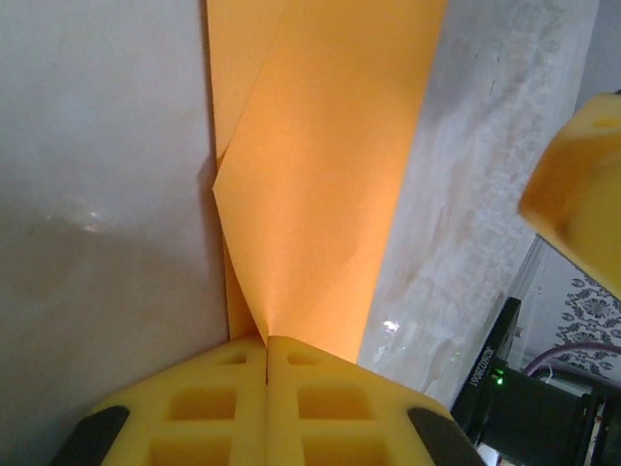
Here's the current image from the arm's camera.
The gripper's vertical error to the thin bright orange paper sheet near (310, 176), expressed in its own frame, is 1.4 inches up.
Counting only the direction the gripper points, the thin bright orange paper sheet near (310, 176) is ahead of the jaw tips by 0.6 inches.
